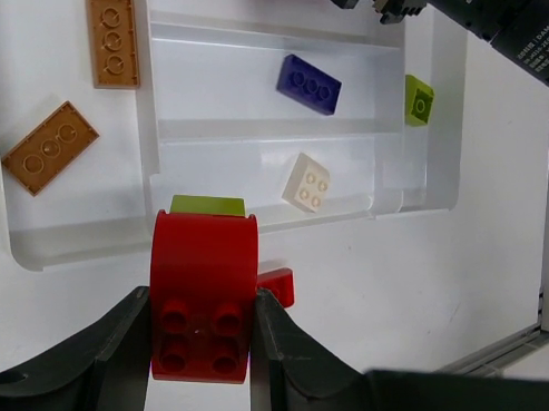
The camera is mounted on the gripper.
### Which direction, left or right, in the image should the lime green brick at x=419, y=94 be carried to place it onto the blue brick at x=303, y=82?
left

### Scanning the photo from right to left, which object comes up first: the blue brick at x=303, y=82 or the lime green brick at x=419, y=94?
the lime green brick

